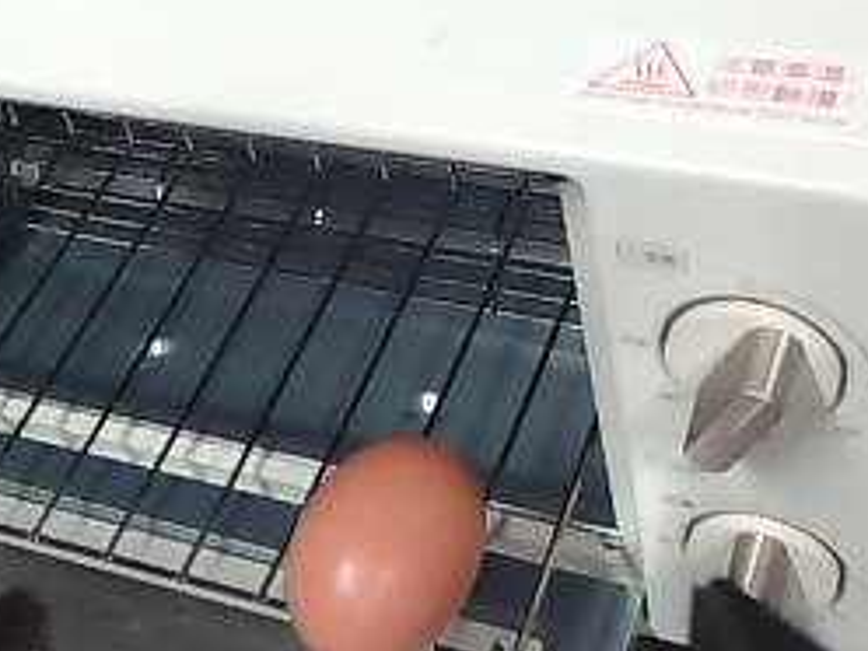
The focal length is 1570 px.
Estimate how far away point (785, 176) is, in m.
0.279
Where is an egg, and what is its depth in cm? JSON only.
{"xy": [386, 544], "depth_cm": 37.4}
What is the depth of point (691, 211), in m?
0.291
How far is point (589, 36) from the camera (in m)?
0.315
